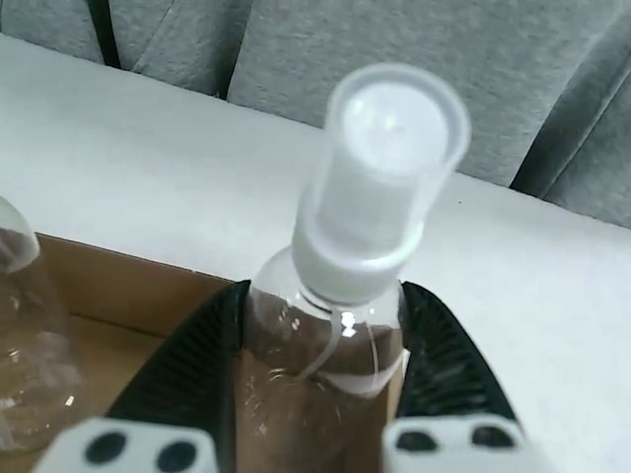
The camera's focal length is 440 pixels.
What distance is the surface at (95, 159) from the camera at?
~24.9 cm
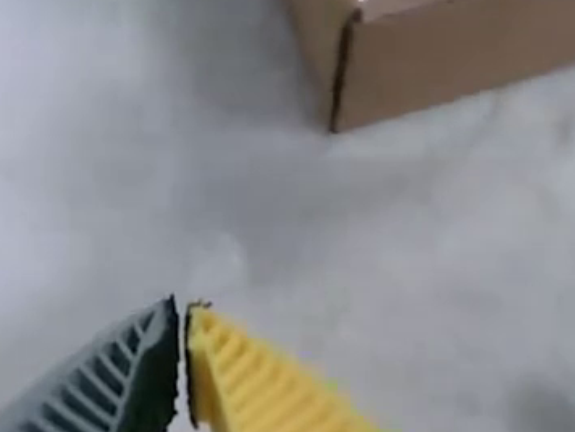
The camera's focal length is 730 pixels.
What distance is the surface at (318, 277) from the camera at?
~19.4 cm
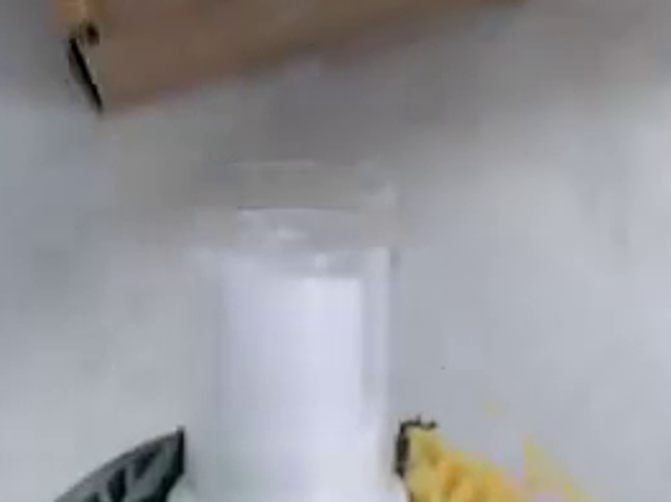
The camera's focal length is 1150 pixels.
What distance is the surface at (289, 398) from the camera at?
~10.9 cm
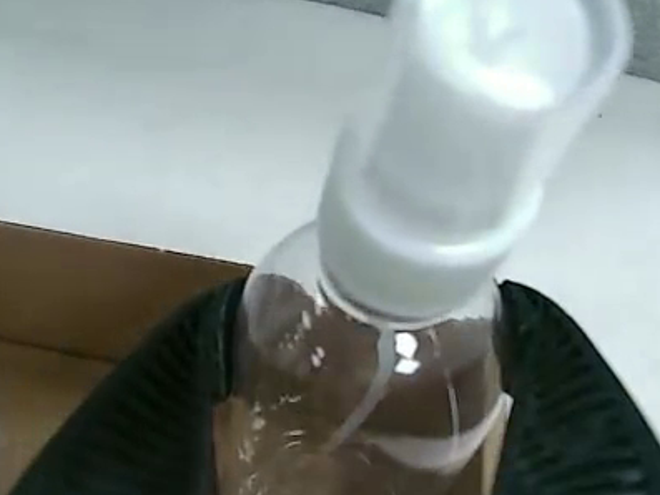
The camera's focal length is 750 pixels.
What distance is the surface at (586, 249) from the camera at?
~25.4 cm
